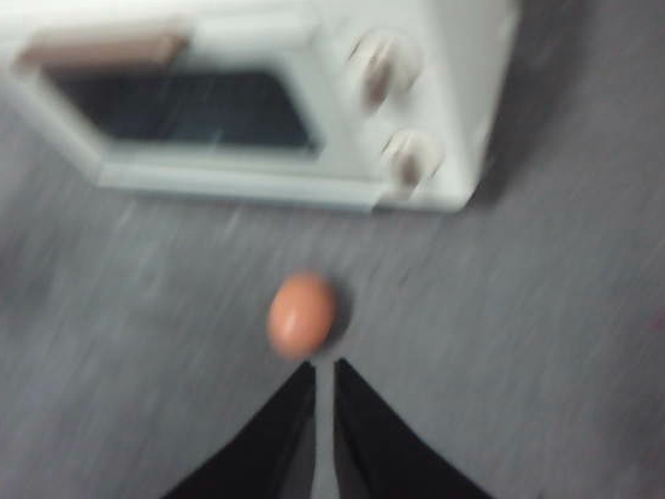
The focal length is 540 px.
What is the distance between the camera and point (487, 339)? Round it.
0.35 m
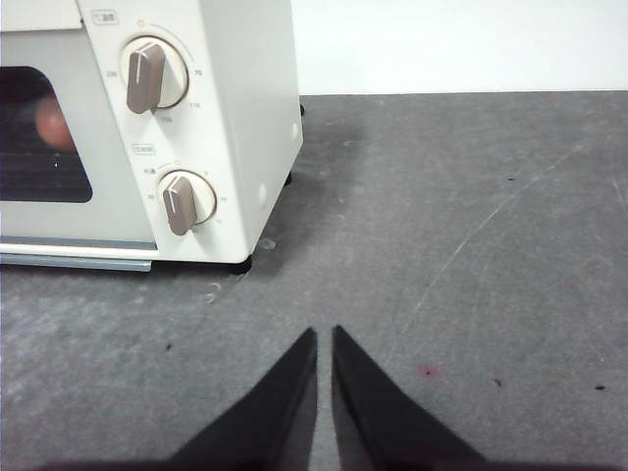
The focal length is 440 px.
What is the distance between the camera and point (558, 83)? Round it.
0.64 m
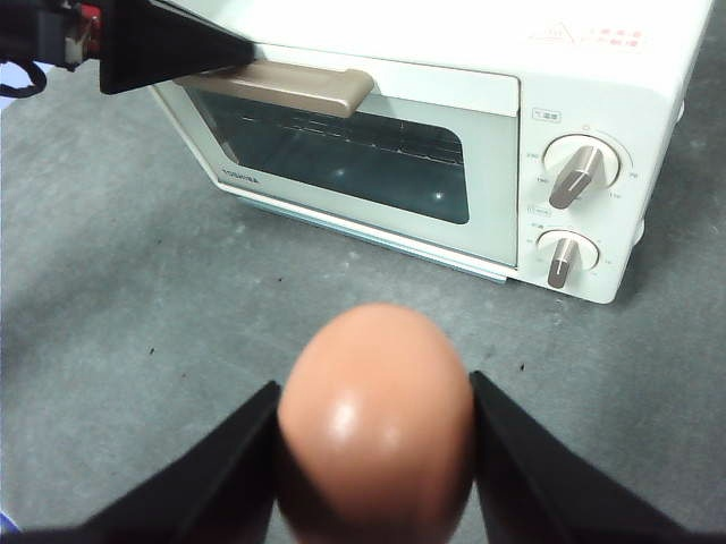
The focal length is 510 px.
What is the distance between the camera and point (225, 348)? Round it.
0.42 m
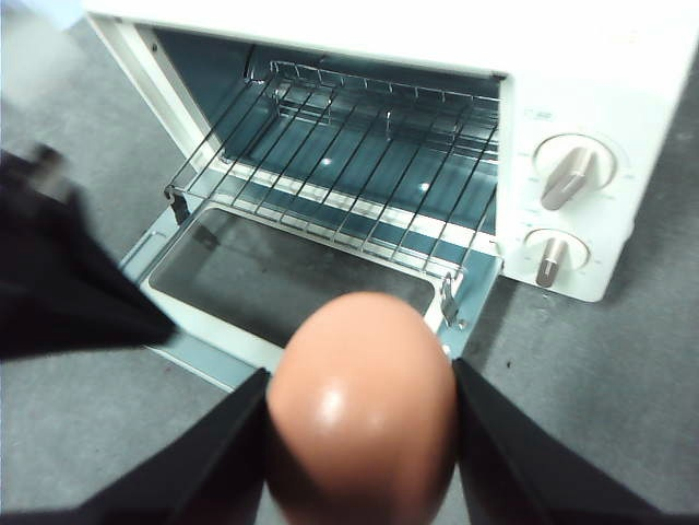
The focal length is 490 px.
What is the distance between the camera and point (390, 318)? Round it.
0.10 m
